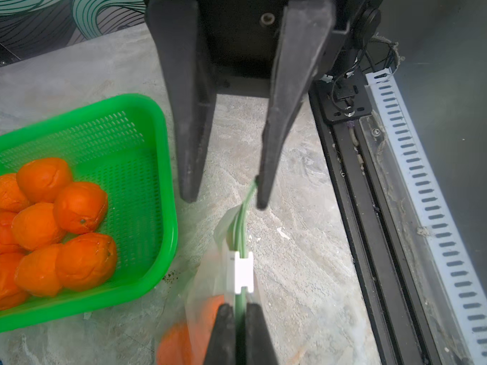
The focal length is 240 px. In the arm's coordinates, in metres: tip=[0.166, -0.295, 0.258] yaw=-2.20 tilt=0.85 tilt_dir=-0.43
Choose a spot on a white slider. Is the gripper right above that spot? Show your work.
White slider: at (241, 272)
Going straight down, the gripper lands at: (278, 283)
Error right in the image ~ 0.004 m
Error up in the image ~ 0.014 m
Image right, in the arm's axes = (cos(yaw), sin(yaw)) = (cos(-2.20), sin(-2.20)) = (-0.589, -0.808)
Image up, in the arm's axes = (-sin(yaw), cos(yaw)) = (0.808, -0.589)
Move = error right * image right + error up * image up = 0.004 * (-0.589, -0.808) + 0.014 * (0.808, -0.589) = (0.009, -0.011) m
Goal = tip + move = (0.166, -0.295) + (0.009, -0.011) = (0.175, -0.306) m
Distance to move = sqrt(0.009**2 + (-0.011)**2) = 0.014 m
Lined up (within 0.02 m)? 0.014 < 0.02, so yes
